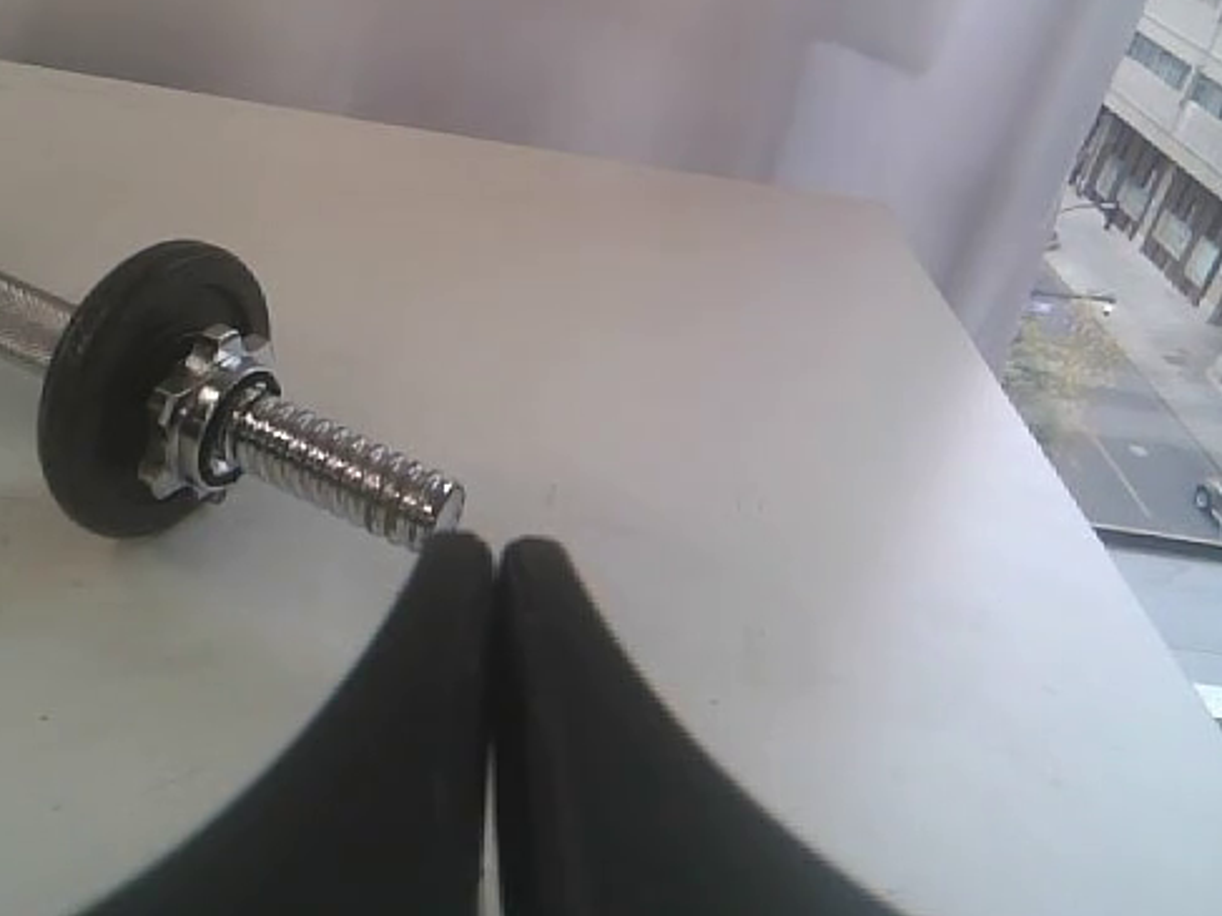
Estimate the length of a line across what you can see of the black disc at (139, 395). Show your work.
Actual span: about 9.1 cm
Edges: (85, 527), (203, 245)
Span in pixels = sqrt((203 - 85)^2 + (527 - 245)^2) = 306 px
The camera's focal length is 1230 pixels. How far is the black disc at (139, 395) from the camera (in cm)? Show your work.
Depth = focal length * actual span / span in pixels = 1230 * 9.1 / 306 = 36.6 cm
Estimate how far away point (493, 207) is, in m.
0.648
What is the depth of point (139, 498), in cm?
38.0
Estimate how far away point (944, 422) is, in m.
0.522
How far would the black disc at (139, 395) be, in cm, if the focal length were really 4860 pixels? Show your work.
Depth = focal length * actual span / span in pixels = 4860 * 9.1 / 306 = 144.5 cm
